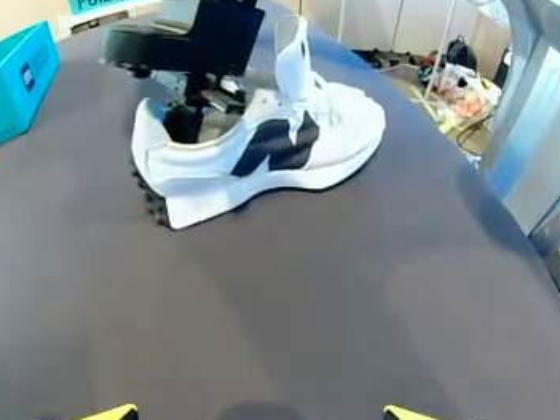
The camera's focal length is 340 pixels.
the point at 51,390 depth estimate: 0.204 metres
sensor-to-point at 436,342 distance: 0.255 metres
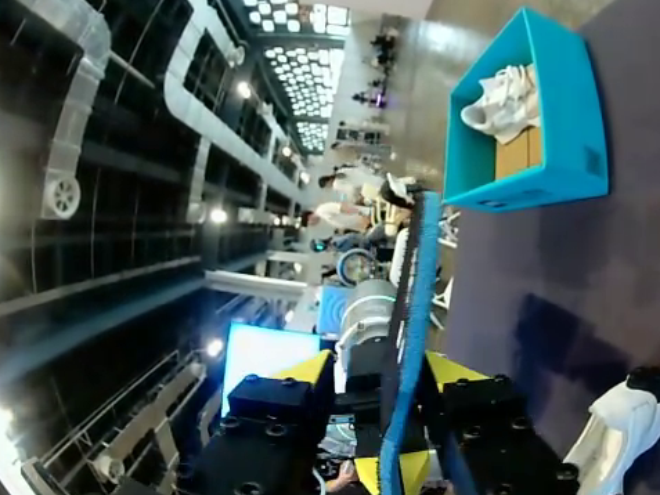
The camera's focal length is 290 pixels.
the point at 289,302 depth estimate: 6.728 metres
sensor-to-point at 314,246 distance: 3.707 metres
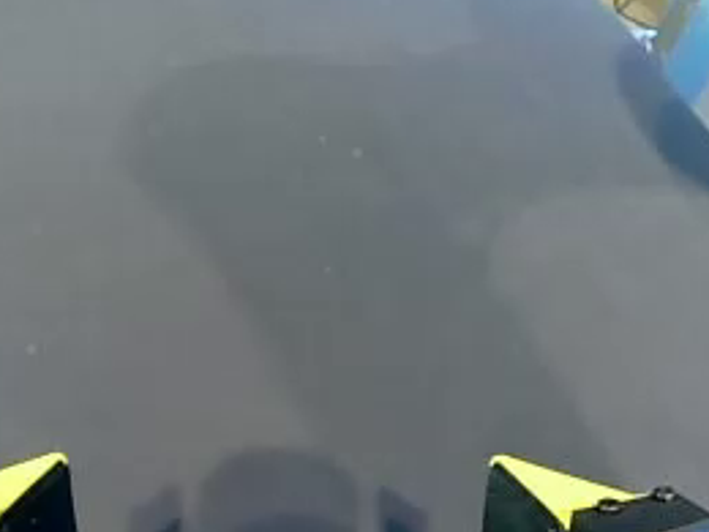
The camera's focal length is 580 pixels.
the point at 244,451 depth estimate: 0.240 metres
sensor-to-point at 369,361 distance: 0.267 metres
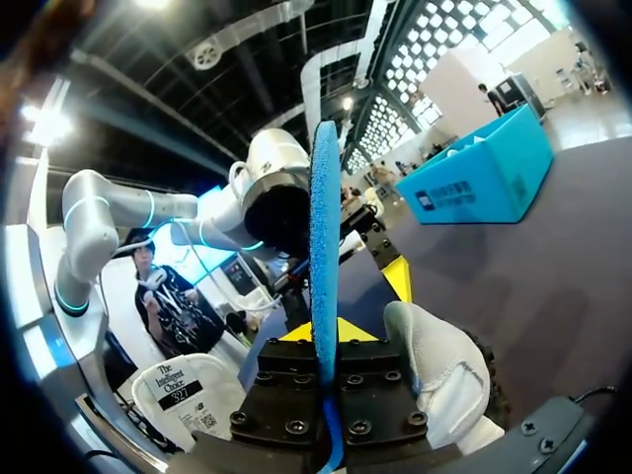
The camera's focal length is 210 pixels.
the point at 230,79 depth estimate: 3.376 metres
sensor-to-point at 367,280 distance: 0.488 metres
